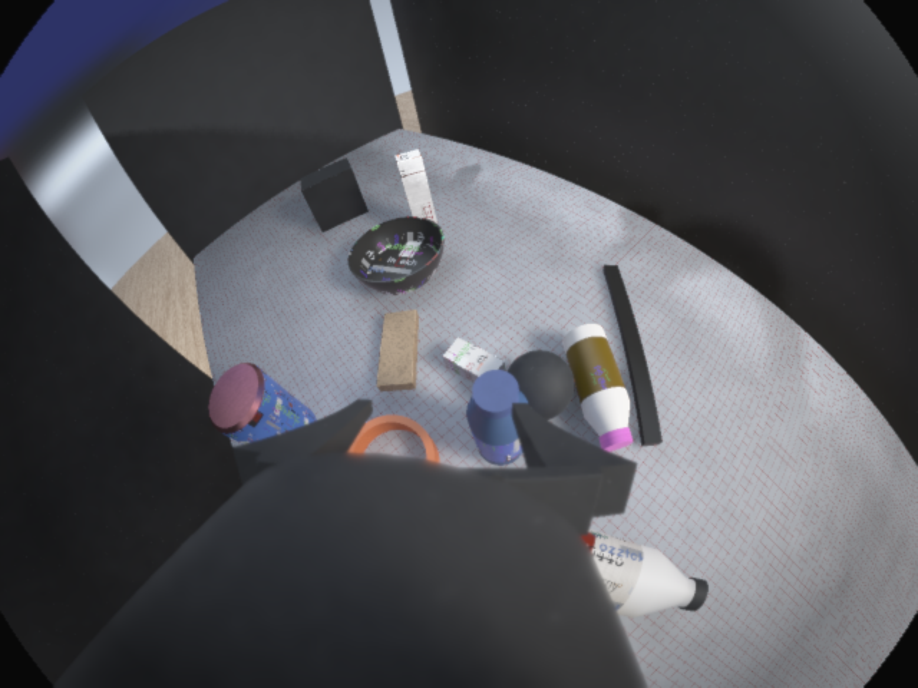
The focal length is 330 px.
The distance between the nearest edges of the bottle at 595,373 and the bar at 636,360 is 1.9 cm.
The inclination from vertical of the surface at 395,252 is 88°.
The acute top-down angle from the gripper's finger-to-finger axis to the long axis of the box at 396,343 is 87°.
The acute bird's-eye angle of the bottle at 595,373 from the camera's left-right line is 84°.
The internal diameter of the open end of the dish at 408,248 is 13.2 cm.
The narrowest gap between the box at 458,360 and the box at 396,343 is 3.4 cm.
